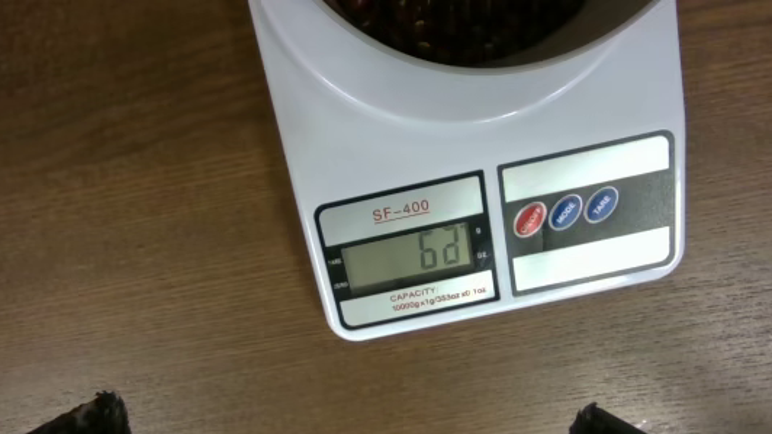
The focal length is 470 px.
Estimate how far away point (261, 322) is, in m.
0.220
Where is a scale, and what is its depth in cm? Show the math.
Position in the image: (488, 176)
Edges: (290, 171), (683, 139)
Span in pixels = √((683 - 290)² + (171 - 139)²) = 394 px
Actual span ≈ 15.3 cm
Distance from the camera = focal length × actual span / span in pixels = 470 × 15.3 / 394 = 18.3 cm
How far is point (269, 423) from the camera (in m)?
0.230
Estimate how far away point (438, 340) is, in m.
0.220
